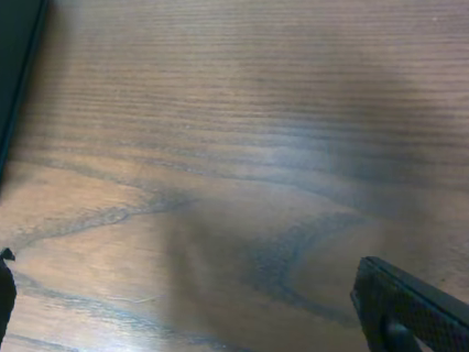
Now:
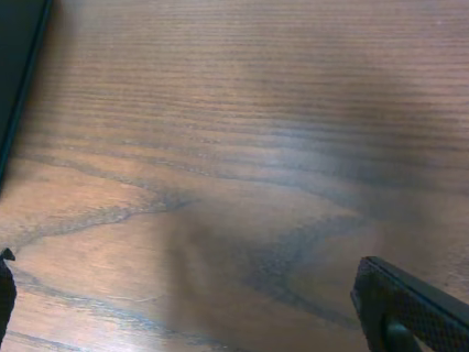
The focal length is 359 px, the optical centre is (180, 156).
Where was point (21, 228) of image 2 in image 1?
[19, 230]
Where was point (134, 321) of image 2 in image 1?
[133, 322]
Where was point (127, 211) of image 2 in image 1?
[125, 212]
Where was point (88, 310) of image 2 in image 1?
[87, 312]
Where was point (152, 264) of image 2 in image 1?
[151, 265]
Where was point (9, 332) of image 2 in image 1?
[8, 334]
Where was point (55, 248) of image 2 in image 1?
[54, 249]
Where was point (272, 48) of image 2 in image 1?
[268, 47]
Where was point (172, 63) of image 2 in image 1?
[168, 63]
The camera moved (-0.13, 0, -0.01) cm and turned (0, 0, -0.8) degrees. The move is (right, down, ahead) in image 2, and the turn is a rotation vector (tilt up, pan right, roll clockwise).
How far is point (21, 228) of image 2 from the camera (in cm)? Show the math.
Match in image 1: (19, 230)
Lens distortion: small
With the camera's turn undone = (19, 230) rotated by (0, 0, 0.8) degrees = (18, 228)
Parallax in x = 18 − 21 = -3 px, too small to triangulate
Depth by eye ≈ 19.6 cm
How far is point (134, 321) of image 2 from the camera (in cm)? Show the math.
Match in image 1: (133, 322)
Lens distortion: small
With the camera's turn undone = (133, 322) rotated by (0, 0, 0.8) degrees = (131, 321)
Parallax in x = 131 − 134 = -3 px, too small to triangulate
Depth by eye ≈ 16.6 cm
